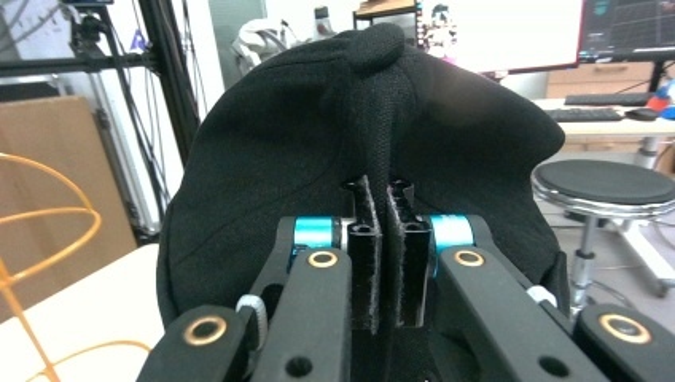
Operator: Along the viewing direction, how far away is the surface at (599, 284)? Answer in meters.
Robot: 1.213
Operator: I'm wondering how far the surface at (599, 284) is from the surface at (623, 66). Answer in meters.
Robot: 1.370
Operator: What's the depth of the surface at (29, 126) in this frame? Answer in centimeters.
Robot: 145.6
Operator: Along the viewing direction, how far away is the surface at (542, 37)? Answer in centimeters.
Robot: 135.5
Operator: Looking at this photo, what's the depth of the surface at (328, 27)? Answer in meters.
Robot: 3.233
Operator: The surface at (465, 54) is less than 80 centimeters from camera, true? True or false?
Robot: False.
